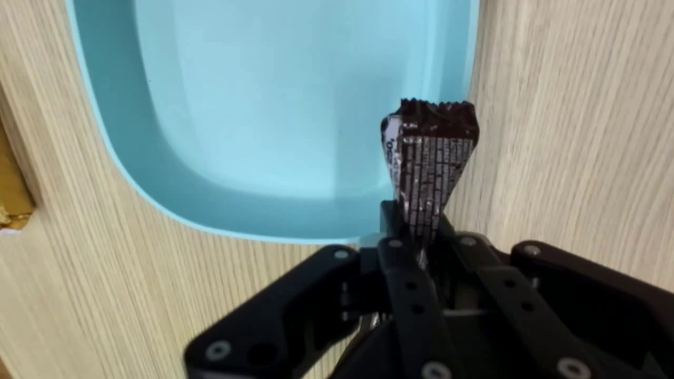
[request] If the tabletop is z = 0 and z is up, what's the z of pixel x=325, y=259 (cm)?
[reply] 12 cm
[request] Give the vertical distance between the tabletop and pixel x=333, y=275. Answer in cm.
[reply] 12 cm
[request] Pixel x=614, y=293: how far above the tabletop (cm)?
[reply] 13 cm
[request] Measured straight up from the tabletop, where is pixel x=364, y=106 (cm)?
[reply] 0 cm
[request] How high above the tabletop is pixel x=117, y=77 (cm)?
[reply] 2 cm
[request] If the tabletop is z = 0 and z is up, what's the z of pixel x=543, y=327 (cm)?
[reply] 15 cm
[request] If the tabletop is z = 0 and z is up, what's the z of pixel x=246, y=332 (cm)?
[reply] 15 cm
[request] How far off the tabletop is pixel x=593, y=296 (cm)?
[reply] 12 cm
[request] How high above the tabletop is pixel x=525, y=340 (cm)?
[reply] 15 cm
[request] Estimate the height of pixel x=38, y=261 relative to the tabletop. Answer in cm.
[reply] 0 cm
